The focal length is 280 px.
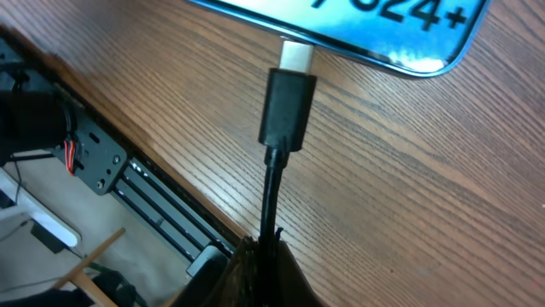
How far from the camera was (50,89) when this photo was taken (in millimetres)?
305

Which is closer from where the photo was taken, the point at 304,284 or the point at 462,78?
the point at 304,284

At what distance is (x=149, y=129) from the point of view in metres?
0.32

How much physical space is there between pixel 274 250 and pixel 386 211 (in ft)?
0.73

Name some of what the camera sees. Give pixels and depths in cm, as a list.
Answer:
- charger [288,107]: 8.0 cm
- phone [384,20]: 6.1 cm

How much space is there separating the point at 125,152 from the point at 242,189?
0.13 meters

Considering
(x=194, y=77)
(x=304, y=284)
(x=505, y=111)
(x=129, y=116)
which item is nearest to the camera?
(x=304, y=284)

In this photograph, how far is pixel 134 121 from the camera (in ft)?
1.06

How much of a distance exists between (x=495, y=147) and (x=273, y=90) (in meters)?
0.26

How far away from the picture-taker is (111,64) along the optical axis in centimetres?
31.9

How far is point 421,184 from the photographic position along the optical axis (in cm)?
26.3

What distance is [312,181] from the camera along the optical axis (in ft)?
0.94

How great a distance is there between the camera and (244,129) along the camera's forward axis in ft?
0.96

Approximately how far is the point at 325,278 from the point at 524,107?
0.24m

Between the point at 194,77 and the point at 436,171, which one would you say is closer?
the point at 436,171

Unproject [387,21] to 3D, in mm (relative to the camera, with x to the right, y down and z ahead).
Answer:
(26, -29, 61)

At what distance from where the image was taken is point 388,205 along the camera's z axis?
273mm

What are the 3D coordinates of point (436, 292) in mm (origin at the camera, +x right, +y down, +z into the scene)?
(168, 141, 276)
